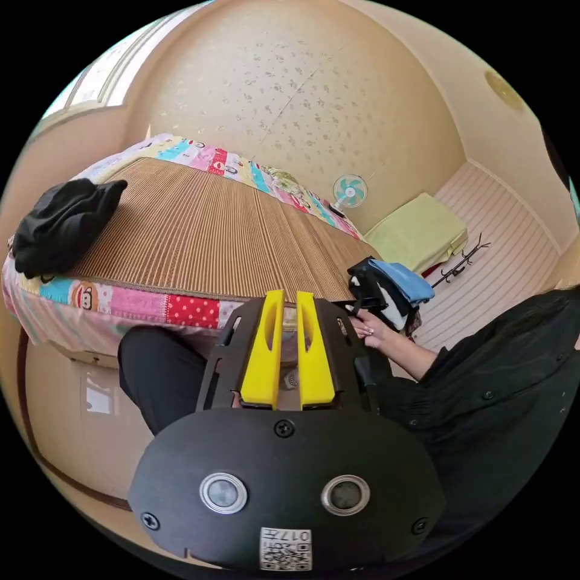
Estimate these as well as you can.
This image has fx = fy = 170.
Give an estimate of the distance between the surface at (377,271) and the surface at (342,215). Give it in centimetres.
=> 131.2 cm
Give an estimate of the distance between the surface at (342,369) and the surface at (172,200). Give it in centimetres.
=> 68.1 cm
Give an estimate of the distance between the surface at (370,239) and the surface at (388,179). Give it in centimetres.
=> 98.3 cm
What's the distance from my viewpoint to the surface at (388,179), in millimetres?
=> 1758 mm
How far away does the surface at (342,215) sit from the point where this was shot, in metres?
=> 1.748 m
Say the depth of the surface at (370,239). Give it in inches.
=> 97.8 in
